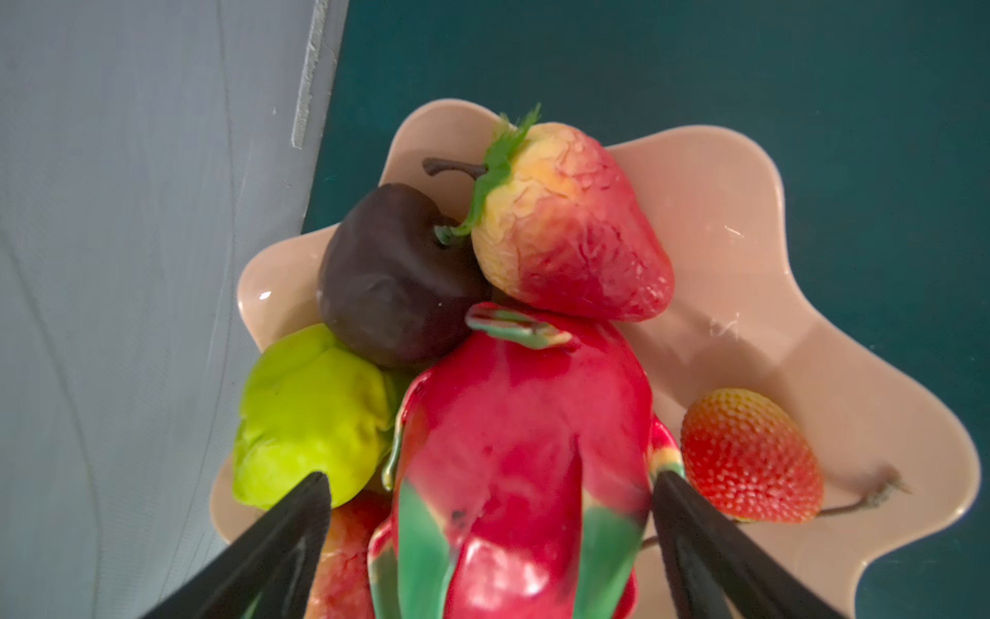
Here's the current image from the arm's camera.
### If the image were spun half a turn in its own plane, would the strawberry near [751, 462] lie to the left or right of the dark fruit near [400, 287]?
Left

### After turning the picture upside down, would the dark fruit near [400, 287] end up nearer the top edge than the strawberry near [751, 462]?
No

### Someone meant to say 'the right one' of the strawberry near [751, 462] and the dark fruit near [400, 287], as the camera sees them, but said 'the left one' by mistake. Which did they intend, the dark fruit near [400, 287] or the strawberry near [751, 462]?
The strawberry

